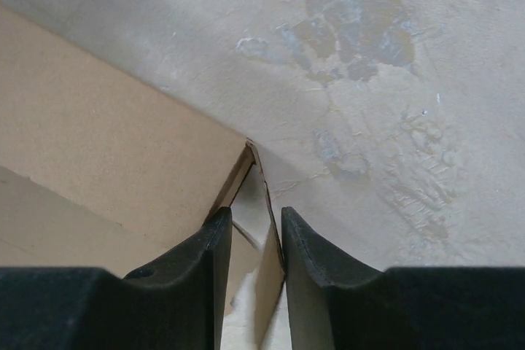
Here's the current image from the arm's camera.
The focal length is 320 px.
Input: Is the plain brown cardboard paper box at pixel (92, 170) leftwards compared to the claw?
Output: Yes.
